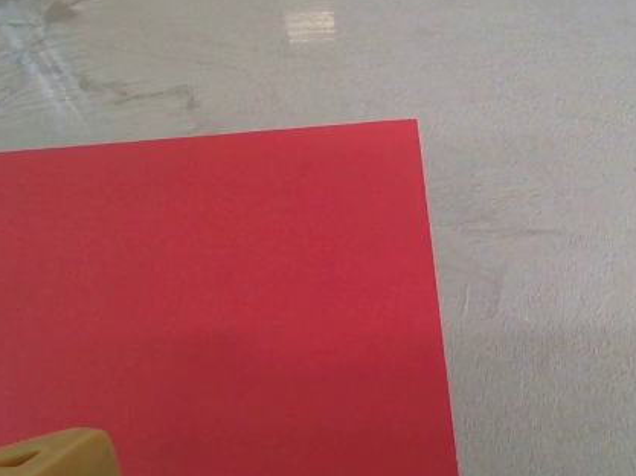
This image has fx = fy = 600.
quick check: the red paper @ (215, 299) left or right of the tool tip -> left
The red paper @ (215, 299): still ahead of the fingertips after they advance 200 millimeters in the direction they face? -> nope
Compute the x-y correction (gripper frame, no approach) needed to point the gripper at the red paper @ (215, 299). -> 58 millimeters to the left, 27 millimeters down
